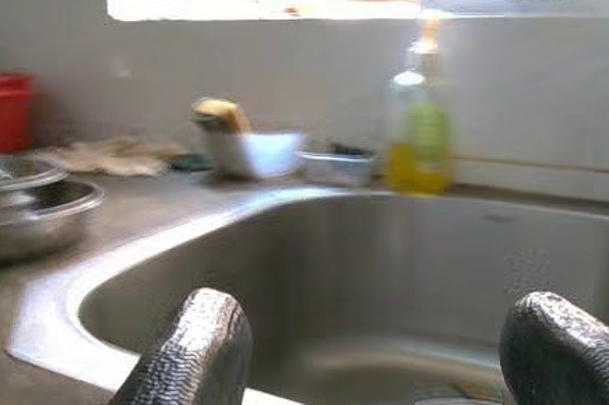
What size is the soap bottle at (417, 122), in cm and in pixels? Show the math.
Actual span ≈ 16.2 cm
Edge pixels: (417, 39), (417, 193)
Span in pixels = 193 - 39 = 154 px
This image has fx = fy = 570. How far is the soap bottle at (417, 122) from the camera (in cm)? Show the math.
Distance = focal length × actual span / span in pixels = 570 × 16.2 / 154 = 60.0 cm
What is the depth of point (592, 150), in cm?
60.6
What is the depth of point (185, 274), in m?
0.45
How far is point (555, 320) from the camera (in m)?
0.09
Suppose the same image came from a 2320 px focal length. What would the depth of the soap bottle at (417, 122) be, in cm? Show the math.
Distance = focal length × actual span / span in pixels = 2320 × 16.2 / 154 = 244.1 cm
